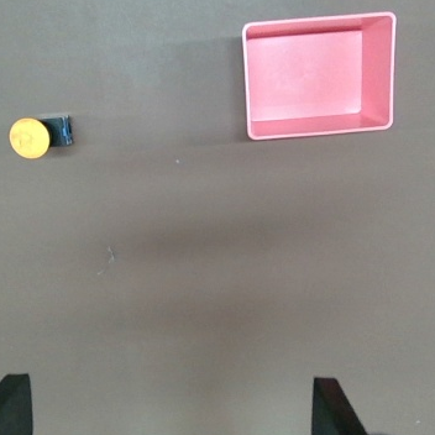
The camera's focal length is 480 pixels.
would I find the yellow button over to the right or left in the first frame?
Left.
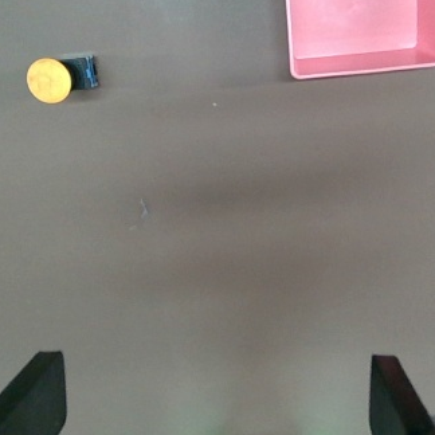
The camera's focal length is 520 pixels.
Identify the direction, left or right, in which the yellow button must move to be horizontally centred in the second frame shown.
Right.
